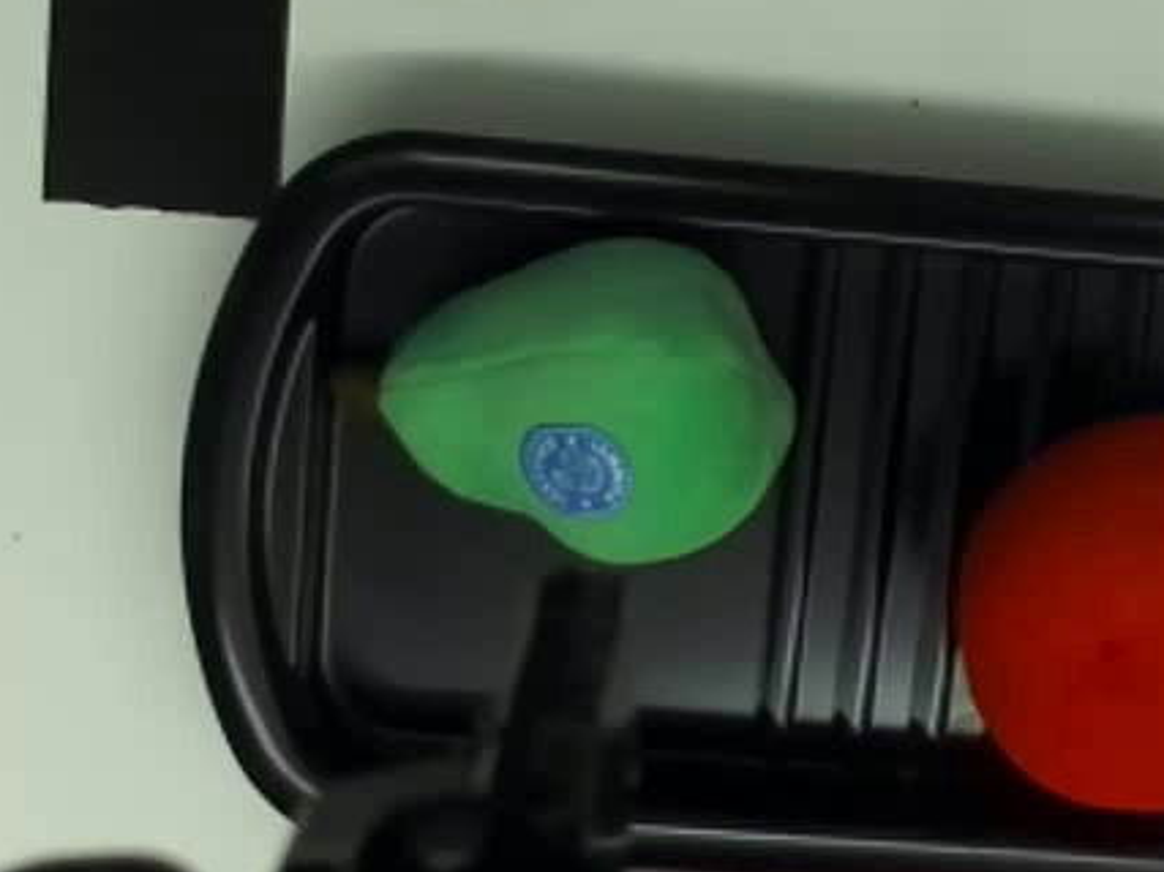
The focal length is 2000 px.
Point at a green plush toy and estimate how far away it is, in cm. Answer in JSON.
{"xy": [579, 388], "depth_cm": 38.2}
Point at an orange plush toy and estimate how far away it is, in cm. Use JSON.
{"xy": [1149, 565], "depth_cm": 37.9}
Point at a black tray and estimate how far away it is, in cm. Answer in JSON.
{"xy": [990, 314], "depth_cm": 43.9}
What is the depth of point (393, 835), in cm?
11.5
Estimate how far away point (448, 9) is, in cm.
43.0
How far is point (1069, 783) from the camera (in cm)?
39.7
